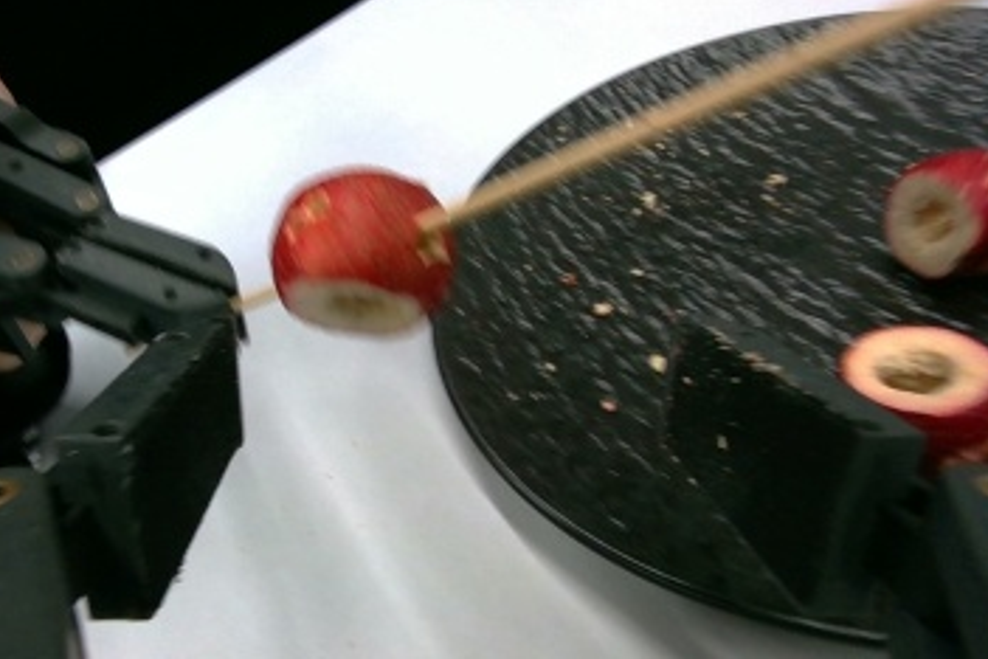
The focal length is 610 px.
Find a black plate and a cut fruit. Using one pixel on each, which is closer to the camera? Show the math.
Black plate: at (722, 226), depth ≈ 18.8 cm
Cut fruit: at (361, 268), depth ≈ 11.1 cm
Comparison: 11.1 < 18.8
Answer: cut fruit
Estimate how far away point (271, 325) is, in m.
0.26
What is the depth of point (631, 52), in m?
0.29
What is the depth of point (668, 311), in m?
0.17
